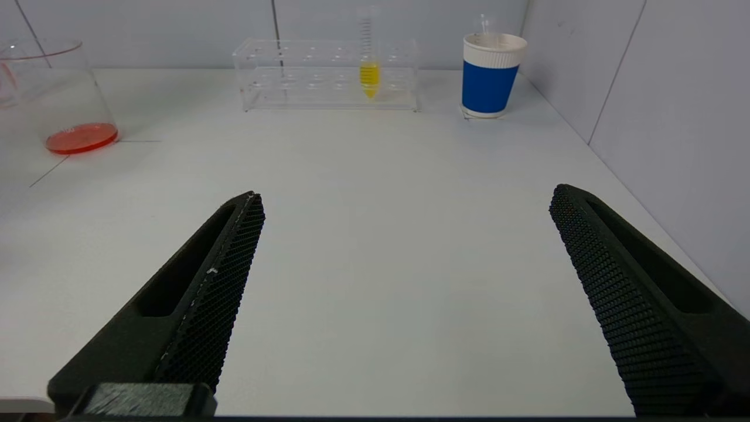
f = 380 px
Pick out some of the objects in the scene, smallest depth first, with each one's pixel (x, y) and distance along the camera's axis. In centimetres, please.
- clear plastic cup: [53, 81], 37.6 cm
- blue white paper cup: [492, 61], 44.8 cm
- yellow liquid tube: [370, 72], 49.6 cm
- clear test tube rack: [271, 74], 51.8 cm

